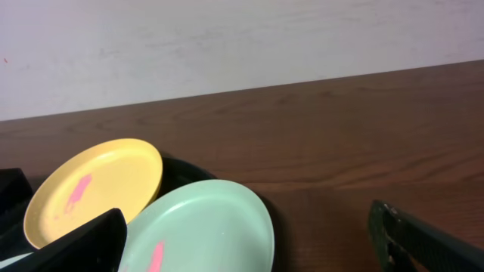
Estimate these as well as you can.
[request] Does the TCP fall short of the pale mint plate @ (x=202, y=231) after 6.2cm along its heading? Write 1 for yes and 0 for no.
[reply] 1
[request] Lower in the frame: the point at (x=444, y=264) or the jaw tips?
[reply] The point at (x=444, y=264).
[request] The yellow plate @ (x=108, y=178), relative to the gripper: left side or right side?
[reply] Left.
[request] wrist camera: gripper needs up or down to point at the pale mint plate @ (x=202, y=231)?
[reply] Down.
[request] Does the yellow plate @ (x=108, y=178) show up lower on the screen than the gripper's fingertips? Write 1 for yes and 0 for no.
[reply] 0.
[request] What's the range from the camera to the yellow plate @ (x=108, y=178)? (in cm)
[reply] 38.0cm.
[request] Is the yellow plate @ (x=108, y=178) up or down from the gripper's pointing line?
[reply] Down.
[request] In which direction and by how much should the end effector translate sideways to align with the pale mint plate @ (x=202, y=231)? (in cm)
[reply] Left by 4.2cm.
